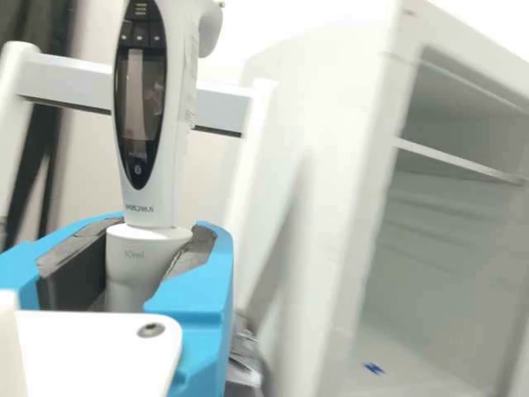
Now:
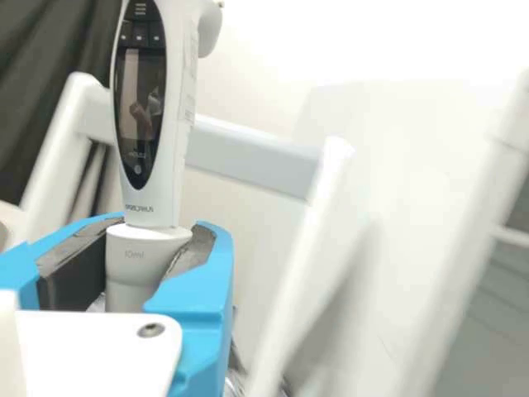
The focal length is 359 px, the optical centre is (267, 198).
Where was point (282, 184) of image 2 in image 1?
[218, 121]
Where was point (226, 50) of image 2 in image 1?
hidden
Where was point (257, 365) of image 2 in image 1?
hidden
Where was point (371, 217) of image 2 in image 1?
[301, 147]
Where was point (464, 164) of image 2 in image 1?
[365, 76]
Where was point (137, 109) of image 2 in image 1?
moved
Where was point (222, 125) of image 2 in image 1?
hidden
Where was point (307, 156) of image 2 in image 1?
[238, 94]
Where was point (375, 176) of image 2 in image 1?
[301, 112]
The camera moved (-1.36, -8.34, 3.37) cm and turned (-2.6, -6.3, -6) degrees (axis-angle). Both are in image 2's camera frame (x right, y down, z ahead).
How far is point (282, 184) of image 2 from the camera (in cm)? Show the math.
Same point in image 1: (218, 121)
Lens distortion: small
Corrected for the turn = (218, 121) rotated by (2.6, 6.3, 6) degrees = (267, 102)
Shift in y = 102 − 184 = -82 px
Pixels from centre = 102 − 198 = -96 px
Depth = (focal length × move down − pixels from centre × move ahead) ÷ shift = (359 × (-8.34) − (-96) × 3.37) ÷ (-82) = (-2994.06 − (-323.52)) ÷ (-82) = -2670.54 ÷ (-82) = 32.6 cm
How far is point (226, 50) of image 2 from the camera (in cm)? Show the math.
Same point in image 1: hidden, so can't triangulate
Depth by eye ≈ 111.2 cm
